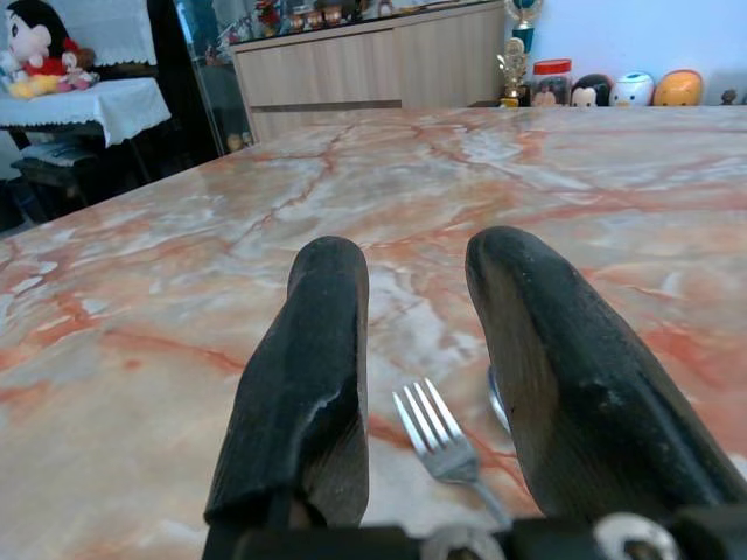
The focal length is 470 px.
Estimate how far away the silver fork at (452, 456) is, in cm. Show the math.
Actual size ≈ 2.3 cm
Edge pixels: (429, 472), (471, 445)
Apparent size = √((471 − 429)² + (472 − 445)²) = 50 px
Depth = focal length × actual size ÷ apparent size = 470 × 2.3 ÷ 50 = 21.6 cm
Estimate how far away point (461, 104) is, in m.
1.25
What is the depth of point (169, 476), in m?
0.22
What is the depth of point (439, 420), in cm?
22.8
